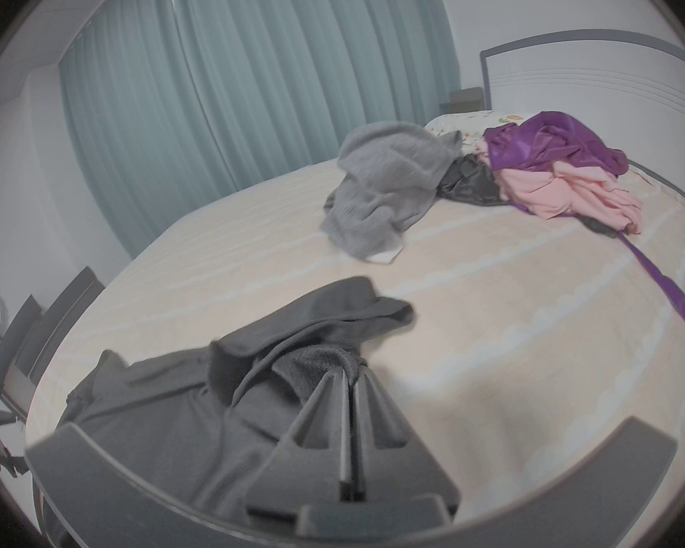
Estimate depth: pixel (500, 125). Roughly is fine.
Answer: 16 inches
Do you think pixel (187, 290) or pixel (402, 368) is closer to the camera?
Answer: pixel (402, 368)
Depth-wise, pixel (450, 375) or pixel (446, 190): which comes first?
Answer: pixel (450, 375)
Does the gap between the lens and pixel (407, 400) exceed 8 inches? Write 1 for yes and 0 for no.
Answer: 0
